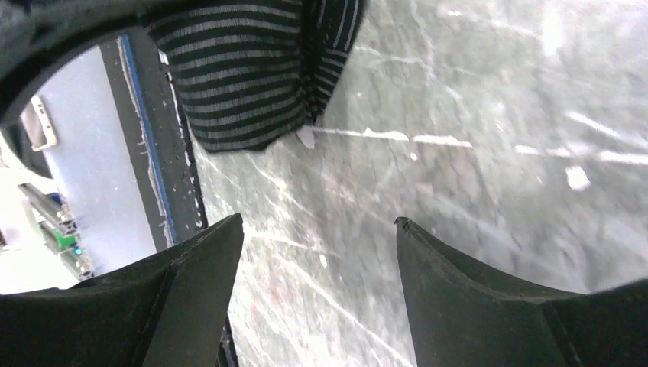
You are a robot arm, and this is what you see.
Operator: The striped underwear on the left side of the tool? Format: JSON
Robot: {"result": true}
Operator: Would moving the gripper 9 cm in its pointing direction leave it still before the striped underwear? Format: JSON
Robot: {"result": false}
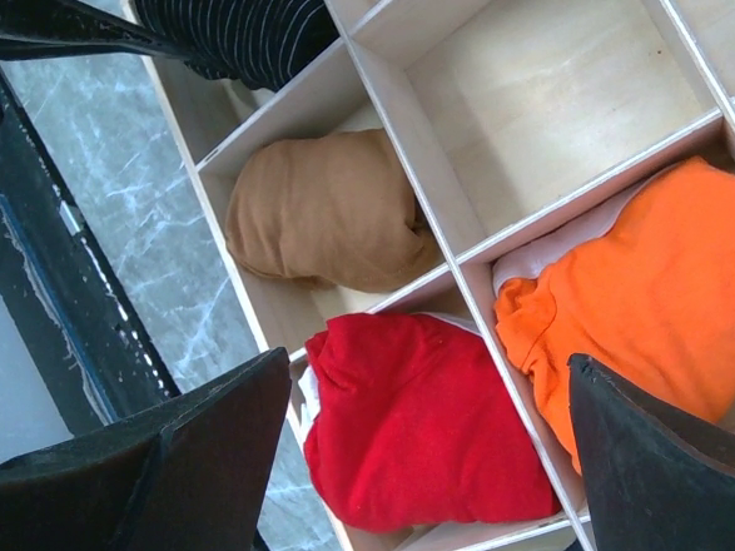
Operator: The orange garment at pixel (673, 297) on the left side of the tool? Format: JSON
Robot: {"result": false}
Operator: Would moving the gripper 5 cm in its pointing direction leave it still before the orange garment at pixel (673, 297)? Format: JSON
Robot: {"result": false}
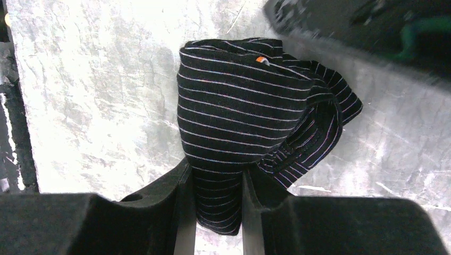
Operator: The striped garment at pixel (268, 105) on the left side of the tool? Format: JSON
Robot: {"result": false}
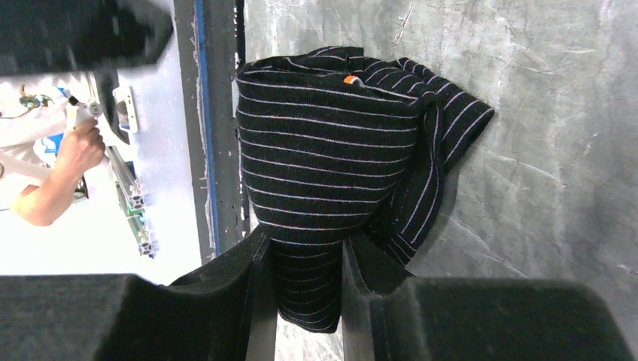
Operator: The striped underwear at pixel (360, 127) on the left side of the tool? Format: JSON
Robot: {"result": false}
